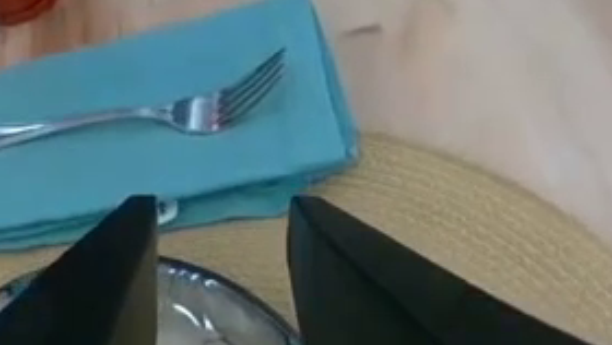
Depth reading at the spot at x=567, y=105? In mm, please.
roughly 343 mm

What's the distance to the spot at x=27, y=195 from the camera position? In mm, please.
roughly 341 mm

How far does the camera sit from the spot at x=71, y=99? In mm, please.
roughly 374 mm

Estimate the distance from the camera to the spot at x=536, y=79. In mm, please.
roughly 352 mm

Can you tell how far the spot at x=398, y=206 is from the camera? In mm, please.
roughly 329 mm

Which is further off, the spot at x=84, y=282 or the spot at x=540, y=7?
the spot at x=540, y=7

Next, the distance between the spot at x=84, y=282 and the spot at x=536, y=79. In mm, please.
roughly 311 mm

